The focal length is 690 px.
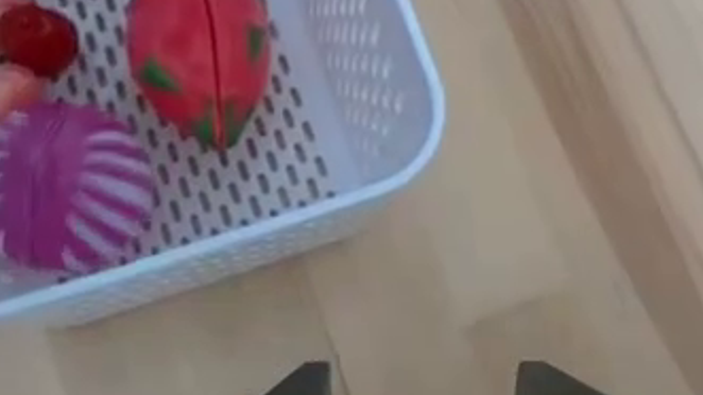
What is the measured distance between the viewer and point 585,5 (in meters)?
0.289

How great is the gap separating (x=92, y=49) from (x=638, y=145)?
213 mm

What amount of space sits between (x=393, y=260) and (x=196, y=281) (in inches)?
2.79

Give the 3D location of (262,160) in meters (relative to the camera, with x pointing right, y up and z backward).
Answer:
(-0.032, 0.013, -0.253)

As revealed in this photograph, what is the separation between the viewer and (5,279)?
0.222 m

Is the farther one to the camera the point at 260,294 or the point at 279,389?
the point at 260,294

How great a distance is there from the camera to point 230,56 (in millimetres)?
215

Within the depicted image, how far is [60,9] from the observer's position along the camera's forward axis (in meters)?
0.266

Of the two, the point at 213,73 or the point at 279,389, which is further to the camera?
the point at 213,73

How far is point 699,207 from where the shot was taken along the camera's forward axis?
267 mm

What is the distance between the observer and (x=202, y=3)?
0.217 metres

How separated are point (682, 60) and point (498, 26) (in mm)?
78

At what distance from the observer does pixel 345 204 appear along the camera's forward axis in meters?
0.168

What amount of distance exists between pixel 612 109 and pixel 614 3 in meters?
0.048

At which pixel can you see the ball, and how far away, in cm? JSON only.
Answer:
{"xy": [60, 183], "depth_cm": 20.3}

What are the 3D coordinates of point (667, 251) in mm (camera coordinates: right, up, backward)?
(122, -21, -260)

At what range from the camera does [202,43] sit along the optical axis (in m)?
0.212
